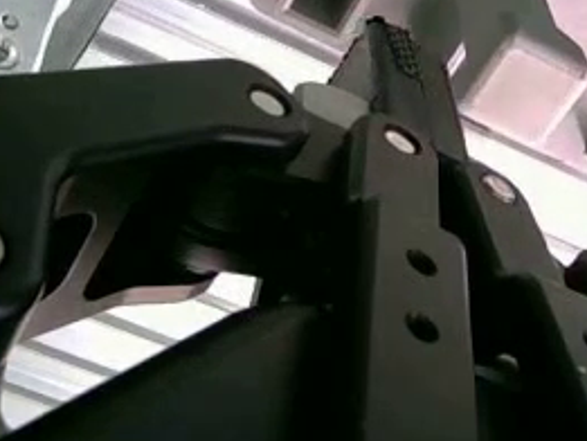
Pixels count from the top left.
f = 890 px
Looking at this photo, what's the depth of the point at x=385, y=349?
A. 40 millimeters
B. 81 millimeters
B. 81 millimeters
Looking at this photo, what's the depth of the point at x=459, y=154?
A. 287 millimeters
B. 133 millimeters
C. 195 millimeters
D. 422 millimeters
B. 133 millimeters
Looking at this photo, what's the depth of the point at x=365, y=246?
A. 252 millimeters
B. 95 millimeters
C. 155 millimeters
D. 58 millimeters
B. 95 millimeters
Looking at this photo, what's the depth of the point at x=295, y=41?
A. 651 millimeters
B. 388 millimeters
B. 388 millimeters
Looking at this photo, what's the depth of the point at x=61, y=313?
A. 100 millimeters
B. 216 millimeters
A. 100 millimeters
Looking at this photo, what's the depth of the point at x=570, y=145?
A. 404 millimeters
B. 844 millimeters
A. 404 millimeters
